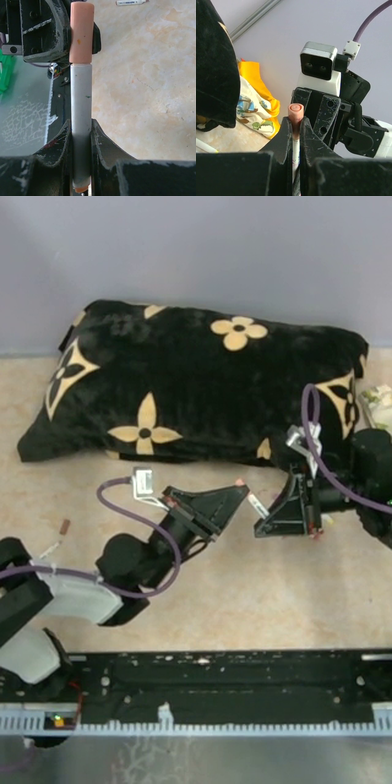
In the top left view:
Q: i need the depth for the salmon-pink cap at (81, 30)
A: 93mm.
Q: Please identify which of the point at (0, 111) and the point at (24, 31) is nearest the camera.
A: The point at (24, 31).
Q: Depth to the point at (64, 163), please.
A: 62mm.
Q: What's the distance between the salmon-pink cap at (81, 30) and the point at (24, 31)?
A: 75mm.
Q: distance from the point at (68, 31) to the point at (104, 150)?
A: 63mm.
